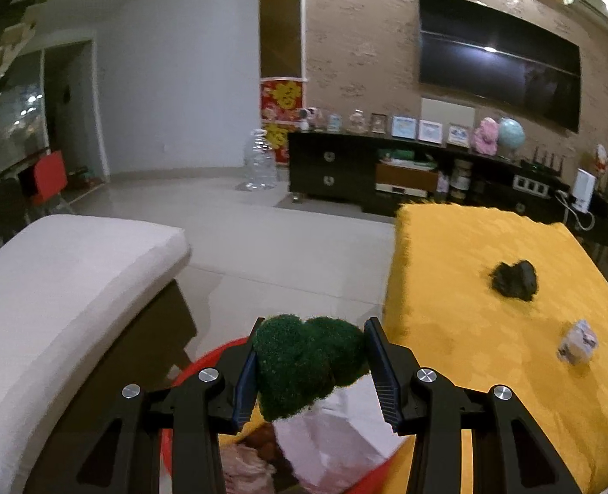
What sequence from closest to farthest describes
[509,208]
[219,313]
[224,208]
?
1. [219,313]
2. [509,208]
3. [224,208]

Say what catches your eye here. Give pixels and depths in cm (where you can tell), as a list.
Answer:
- white-cushioned bench (57, 284)
- large clear water bottle (259, 160)
- red basket (195, 366)
- dark TV cabinet (351, 166): 138.0 cm

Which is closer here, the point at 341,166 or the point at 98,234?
the point at 98,234

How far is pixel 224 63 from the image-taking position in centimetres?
166.6

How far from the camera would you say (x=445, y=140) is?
1.197 metres

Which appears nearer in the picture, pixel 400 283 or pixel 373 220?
pixel 400 283

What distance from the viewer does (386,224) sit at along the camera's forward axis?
134.1 cm

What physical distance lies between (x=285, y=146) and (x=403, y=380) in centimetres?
196.4

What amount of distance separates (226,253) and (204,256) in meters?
0.103

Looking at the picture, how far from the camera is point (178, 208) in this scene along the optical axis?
65.46 inches

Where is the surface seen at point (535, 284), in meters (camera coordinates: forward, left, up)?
(0.273, -0.333, -0.050)

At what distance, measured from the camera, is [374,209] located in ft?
4.774

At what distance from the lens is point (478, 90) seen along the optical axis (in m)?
1.136

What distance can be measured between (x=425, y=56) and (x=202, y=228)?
5.342 feet

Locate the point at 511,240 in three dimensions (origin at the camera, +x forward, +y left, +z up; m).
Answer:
(0.454, -0.453, 0.022)

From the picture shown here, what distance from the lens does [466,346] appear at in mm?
248

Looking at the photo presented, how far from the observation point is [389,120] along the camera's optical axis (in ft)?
4.164

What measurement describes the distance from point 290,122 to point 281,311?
4.662 feet
